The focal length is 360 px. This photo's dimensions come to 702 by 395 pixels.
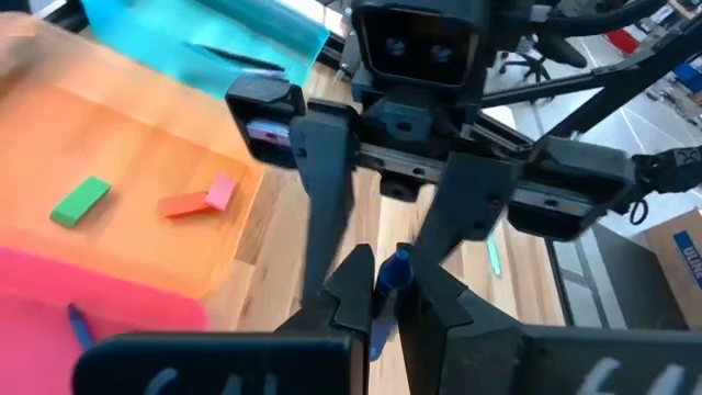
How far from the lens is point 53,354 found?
0.250 m

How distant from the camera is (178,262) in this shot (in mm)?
320

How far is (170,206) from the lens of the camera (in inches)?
13.27

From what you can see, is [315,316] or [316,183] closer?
[315,316]

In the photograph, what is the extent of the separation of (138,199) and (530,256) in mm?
538

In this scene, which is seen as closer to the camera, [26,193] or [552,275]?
[26,193]

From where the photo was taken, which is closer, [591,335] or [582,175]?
[591,335]

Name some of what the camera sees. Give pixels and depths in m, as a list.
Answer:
- pink-red eraser (221, 191): 0.364 m
- blue crayon (392, 269): 0.093 m
- green eraser (80, 202): 0.301 m

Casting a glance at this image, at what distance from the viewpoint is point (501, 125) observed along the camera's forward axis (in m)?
0.695

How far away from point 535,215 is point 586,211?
0.068ft

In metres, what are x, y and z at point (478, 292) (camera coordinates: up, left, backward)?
(-0.121, -0.165, -0.468)

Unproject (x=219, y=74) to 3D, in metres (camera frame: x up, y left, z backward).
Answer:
(0.146, 0.154, -0.408)

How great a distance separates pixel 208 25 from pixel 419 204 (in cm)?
39.1

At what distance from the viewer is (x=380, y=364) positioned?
0.356 metres

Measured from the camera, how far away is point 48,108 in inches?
13.31

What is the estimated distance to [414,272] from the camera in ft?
0.282

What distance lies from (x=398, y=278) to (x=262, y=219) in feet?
1.021

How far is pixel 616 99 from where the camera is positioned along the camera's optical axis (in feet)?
1.850
